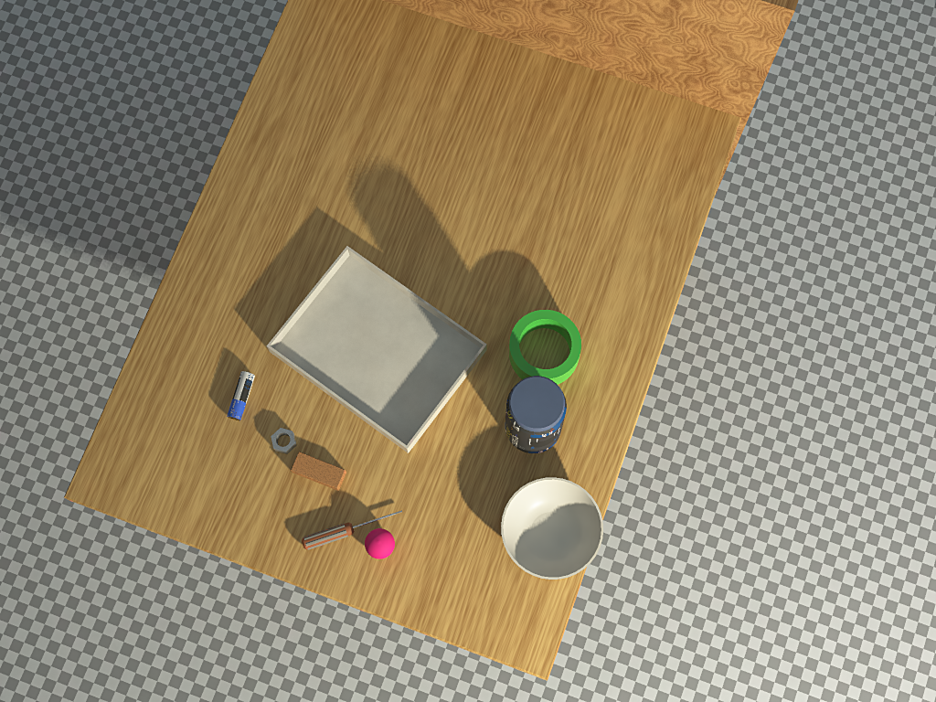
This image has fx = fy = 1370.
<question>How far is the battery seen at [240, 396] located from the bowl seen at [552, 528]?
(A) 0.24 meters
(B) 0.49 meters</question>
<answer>(B)</answer>
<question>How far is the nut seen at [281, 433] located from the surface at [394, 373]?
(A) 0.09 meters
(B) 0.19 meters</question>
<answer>(B)</answer>
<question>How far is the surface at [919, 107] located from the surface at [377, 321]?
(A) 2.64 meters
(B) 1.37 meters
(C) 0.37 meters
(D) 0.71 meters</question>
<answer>(B)</answer>
